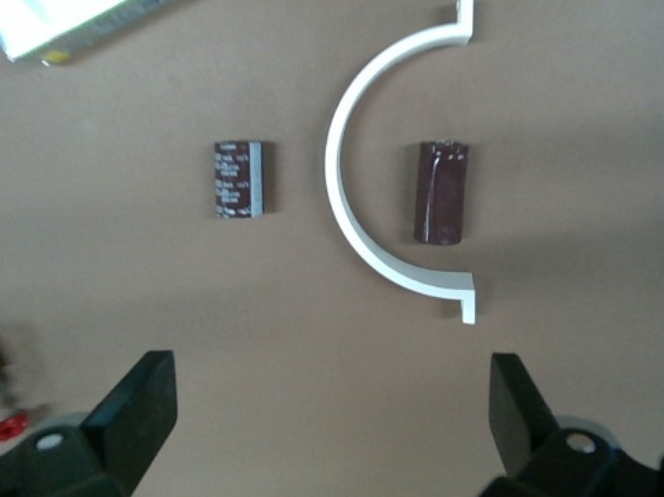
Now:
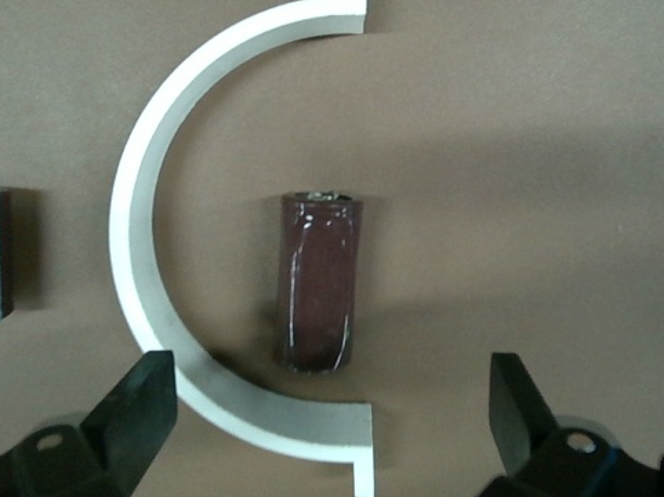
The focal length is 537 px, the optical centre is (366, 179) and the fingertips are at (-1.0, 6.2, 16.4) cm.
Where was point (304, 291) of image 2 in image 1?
[436, 196]
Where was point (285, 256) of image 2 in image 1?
[419, 180]
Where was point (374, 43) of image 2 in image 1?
[474, 49]
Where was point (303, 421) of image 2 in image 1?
[430, 277]
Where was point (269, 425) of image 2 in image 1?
[411, 276]
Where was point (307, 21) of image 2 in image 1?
[434, 41]
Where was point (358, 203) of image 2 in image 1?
[465, 147]
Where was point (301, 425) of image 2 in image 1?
[429, 279]
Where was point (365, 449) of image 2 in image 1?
[469, 291]
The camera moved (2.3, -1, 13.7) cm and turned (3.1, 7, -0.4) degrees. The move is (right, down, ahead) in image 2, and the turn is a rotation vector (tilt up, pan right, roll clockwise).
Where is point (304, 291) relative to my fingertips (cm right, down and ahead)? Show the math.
Same point in image 1: (436, 196)
Lens distortion: small
With the camera's turn undone = (436, 196) rotated by (-3.1, -7, 0.4) degrees = (370, 225)
Parallax in x = 370 - 304 = 66 px
Pixels from centre = 370 - 366 = 4 px
Depth = (focal length · move right - pixels from centre · move ahead) / parallax = (537 · 2.3 - 4 · 13.7) / 66 = (1235.1 - 54.8) / 66 = 1180.3 / 66 = 17.9 cm
Right of the camera = (x - centre x) · depth / focal length = (304 - 366) · 17.9 / 537 = -2.1 cm
Down from the camera = (y - centre y) · depth / focal length = (291 - 179) · 17.9 / 537 = 3.7 cm
From the fingertips = (right, down, depth) - fingertips = (-2.1, 3.7, 17.9) - (-1.0, 6.2, 16.4) = (-1.1, -2.5, 1.5) cm
Between the fingers? no
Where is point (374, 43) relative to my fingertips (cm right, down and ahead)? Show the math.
Same point in image 1: (474, 49)
Lens distortion: small
With the camera's turn undone = (474, 49) rotated by (-3.1, -7, 0.4) degrees = (407, 82)
Parallax in y = 82 - 43 = 39 px
Pixels from centre = 82 - 179 = -97 px
Depth = (focal length · move down - pixels from centre · move ahead) / parallax = (537 · (-1) - (-97) · 13.7) / 39 = (-537 - (-1328.9)) / 39 = 791.9 / 39 = 20.3 cm
Right of the camera = (x - centre x) · depth / focal length = (374 - 366) · 20.3 / 537 = 0.3 cm
Down from the camera = (y - centre y) · depth / focal length = (43 - 179) · 20.3 / 537 = -5.1 cm
From the fingertips = (right, down, depth) - fingertips = (0.3, -5.1, 20.3) - (-1.0, 6.2, 16.4) = (1.3, -11.3, 3.9) cm
Between the fingers? no
